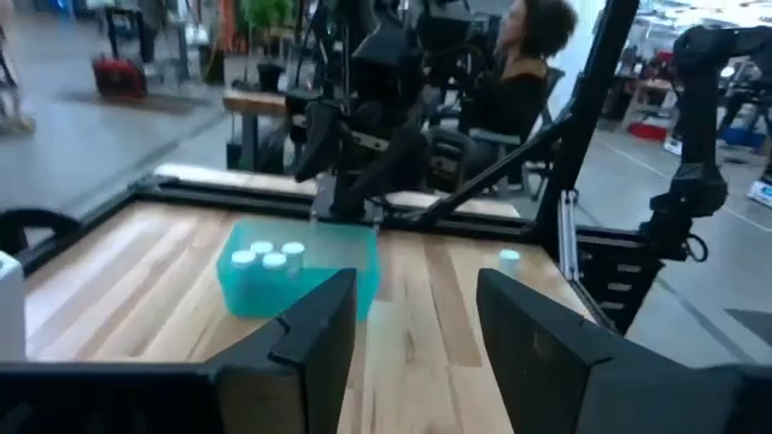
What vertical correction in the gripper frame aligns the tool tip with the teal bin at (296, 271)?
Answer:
down by 155 millimeters
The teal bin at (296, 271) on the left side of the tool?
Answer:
yep
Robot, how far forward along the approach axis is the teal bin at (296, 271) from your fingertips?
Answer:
around 308 millimeters
